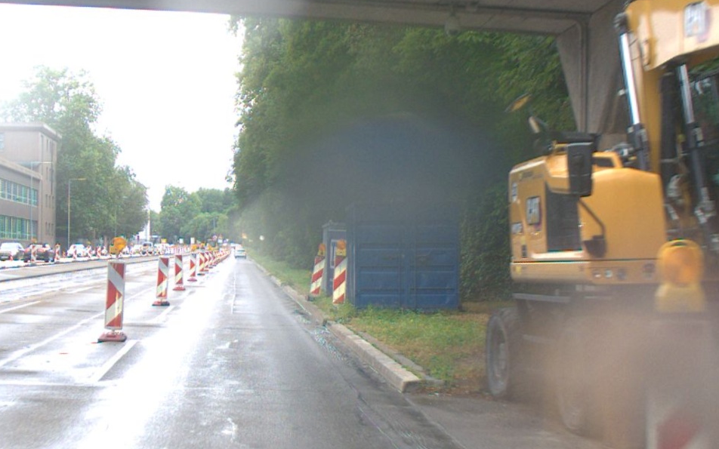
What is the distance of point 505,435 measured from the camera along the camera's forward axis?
35.1ft

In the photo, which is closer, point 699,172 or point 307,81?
point 699,172

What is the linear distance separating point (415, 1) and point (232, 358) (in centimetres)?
540

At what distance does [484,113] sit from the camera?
2495 centimetres

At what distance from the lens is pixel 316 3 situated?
16652 millimetres

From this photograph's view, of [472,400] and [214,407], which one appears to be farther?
[472,400]

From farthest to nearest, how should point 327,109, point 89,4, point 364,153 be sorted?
point 327,109 → point 364,153 → point 89,4

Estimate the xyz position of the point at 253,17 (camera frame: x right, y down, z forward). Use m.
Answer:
(-1.56, -2.90, 17.90)

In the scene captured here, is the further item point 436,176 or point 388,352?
point 436,176

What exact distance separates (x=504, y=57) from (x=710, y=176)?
13.0 metres

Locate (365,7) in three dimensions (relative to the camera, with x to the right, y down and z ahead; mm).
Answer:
(78, -2812, 16704)

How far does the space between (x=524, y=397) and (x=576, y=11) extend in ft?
19.5

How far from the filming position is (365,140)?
1680 inches

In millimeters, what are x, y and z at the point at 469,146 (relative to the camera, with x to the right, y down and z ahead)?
(2241, -1521, 25300)

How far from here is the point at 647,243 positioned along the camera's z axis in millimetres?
10768

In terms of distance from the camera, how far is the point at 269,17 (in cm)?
1789

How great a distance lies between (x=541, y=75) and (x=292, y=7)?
5.66m

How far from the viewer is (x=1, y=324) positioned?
23.0 meters

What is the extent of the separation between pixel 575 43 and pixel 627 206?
7.40 metres

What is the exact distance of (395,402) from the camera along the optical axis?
42.2ft

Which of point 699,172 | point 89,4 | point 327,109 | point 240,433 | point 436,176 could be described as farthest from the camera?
point 327,109

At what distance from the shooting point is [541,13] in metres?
16.9

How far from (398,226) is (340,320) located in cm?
322
